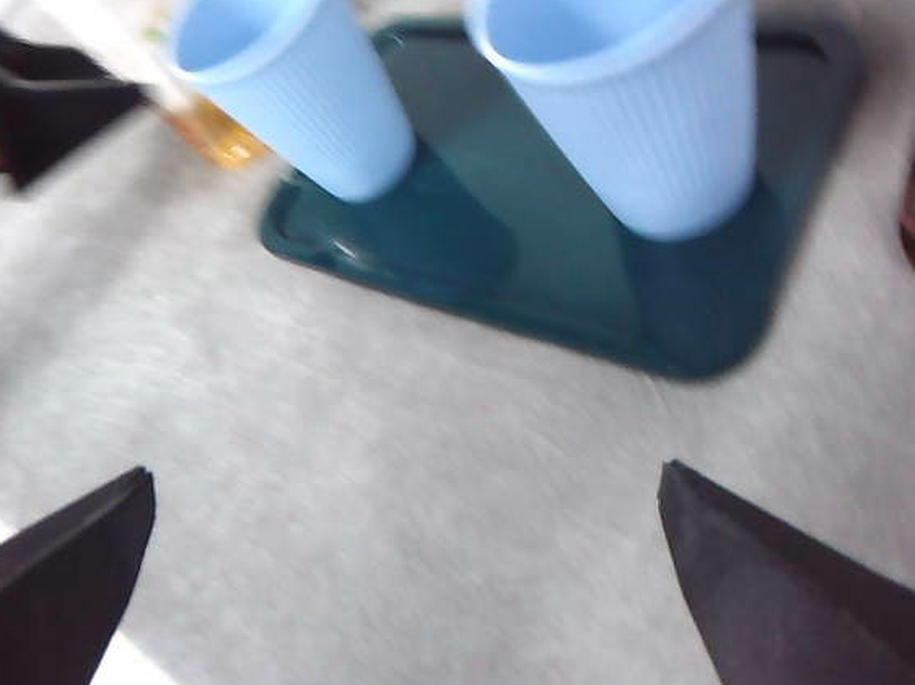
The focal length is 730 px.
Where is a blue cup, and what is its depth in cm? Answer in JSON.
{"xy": [272, 82], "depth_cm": 30.8}
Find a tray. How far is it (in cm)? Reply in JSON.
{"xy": [494, 233], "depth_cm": 33.7}
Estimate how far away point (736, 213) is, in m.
0.284
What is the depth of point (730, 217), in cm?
28.4
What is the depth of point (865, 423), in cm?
23.5
